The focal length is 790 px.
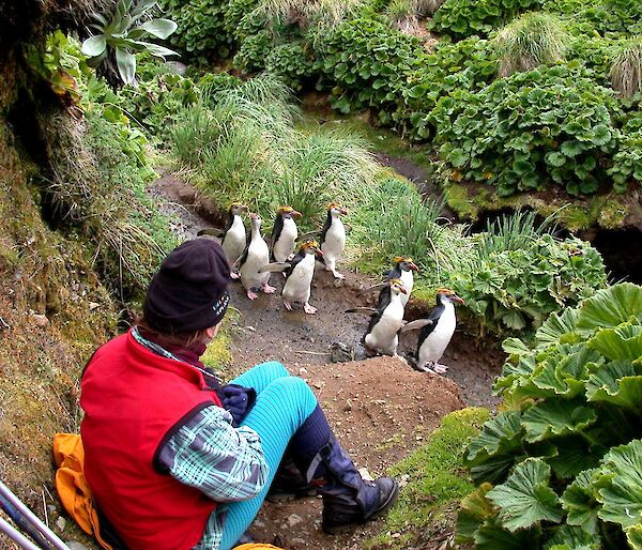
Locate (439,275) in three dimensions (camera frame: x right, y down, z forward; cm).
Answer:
(114, 1, 762)

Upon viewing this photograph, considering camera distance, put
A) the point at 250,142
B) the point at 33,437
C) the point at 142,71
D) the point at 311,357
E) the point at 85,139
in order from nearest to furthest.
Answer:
the point at 33,437, the point at 85,139, the point at 311,357, the point at 250,142, the point at 142,71

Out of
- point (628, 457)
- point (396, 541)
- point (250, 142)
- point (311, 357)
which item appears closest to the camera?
point (628, 457)

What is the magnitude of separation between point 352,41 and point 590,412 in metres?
9.26

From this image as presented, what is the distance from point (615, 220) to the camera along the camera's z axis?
868cm

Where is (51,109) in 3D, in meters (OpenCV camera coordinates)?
(-1.55, -0.95, 4.56)

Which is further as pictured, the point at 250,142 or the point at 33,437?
the point at 250,142

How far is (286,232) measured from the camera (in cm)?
743

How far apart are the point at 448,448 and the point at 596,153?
584 centimetres

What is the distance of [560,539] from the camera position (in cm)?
246

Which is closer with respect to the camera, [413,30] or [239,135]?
[239,135]

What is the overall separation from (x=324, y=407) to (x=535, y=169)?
16.9 feet

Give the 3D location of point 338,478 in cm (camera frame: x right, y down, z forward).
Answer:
(7, 86, 333)

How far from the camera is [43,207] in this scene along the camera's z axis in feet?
14.9

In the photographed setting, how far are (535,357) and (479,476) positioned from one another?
1.73 ft

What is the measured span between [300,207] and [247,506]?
5.58 metres

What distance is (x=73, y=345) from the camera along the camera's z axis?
3861mm

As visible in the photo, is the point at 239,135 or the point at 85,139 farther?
the point at 239,135

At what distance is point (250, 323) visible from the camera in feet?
23.0

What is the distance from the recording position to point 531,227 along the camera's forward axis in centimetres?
783

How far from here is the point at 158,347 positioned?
2.47 m

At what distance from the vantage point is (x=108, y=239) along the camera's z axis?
191 inches

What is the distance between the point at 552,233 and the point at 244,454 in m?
6.42
